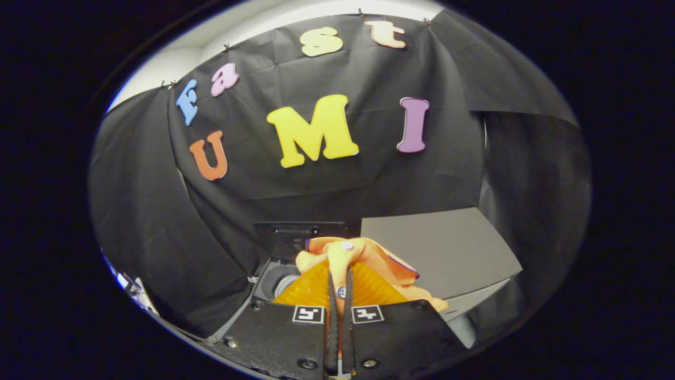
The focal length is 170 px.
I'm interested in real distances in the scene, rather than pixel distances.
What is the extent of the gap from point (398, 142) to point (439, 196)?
0.38m

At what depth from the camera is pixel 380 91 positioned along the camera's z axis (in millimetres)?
564

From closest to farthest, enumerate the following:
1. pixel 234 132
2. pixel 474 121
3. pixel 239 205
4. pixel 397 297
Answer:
pixel 397 297
pixel 474 121
pixel 234 132
pixel 239 205

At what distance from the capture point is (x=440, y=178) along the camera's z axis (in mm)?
733

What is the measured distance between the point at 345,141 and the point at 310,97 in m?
0.27

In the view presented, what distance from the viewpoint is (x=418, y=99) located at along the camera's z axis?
56.5 cm

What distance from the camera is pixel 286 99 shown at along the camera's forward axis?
0.59 metres

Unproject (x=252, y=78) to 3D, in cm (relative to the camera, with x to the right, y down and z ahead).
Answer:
(-42.6, -62.1, 53.5)

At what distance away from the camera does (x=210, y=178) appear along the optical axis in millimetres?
804

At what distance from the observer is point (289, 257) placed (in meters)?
0.60

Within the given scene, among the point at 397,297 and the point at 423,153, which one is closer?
the point at 397,297

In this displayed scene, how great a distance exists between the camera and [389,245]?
374 mm

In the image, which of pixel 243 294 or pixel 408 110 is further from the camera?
pixel 243 294

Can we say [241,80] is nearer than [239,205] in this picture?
Yes

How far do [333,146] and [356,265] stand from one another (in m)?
0.64

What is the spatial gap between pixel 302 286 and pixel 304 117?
2.300ft

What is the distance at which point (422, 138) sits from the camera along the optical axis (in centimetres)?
66.0

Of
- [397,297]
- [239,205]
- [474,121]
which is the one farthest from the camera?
[239,205]

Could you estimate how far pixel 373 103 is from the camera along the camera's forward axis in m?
0.60

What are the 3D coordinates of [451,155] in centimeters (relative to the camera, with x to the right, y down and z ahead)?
(50.6, -19.1, 65.1)

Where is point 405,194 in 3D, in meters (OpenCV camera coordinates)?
(0.321, 0.014, 0.820)

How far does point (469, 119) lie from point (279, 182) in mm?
975

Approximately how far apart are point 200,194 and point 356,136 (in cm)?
108.6
